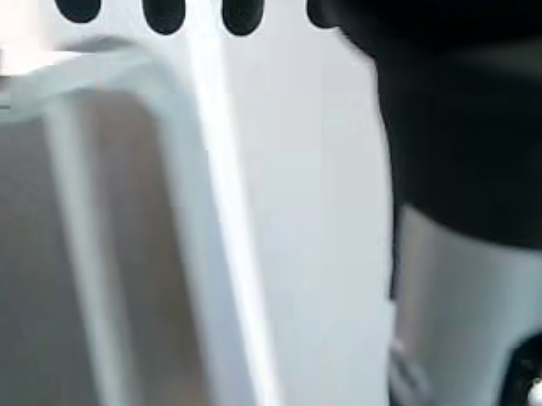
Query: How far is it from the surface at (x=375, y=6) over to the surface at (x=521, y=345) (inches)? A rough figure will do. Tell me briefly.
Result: They're about 2 inches apart.
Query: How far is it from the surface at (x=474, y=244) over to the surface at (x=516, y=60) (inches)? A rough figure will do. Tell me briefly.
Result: They're about 1 inch apart.
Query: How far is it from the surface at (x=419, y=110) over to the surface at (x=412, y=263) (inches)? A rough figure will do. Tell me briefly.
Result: They're about 1 inch apart.
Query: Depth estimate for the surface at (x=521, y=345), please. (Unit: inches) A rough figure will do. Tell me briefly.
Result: Maybe 3 inches.
